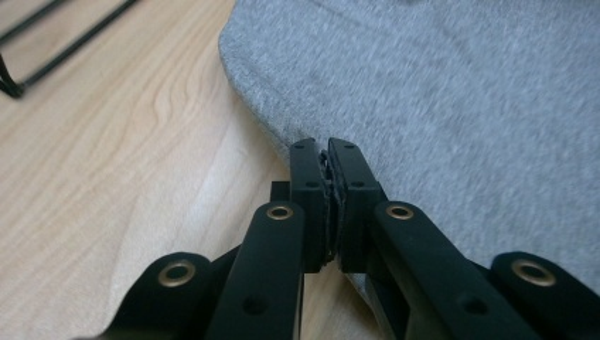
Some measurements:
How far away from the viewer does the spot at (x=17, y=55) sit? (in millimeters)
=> Roughly 153 mm.
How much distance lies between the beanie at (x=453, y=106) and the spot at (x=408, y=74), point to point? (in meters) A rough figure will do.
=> The distance is about 0.03 m.
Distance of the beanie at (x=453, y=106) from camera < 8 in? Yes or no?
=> Yes
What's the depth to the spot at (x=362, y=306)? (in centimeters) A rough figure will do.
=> Around 11 cm.
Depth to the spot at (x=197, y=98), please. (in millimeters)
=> I'd say 150 mm.
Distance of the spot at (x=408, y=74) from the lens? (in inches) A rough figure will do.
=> 6 in from the camera.
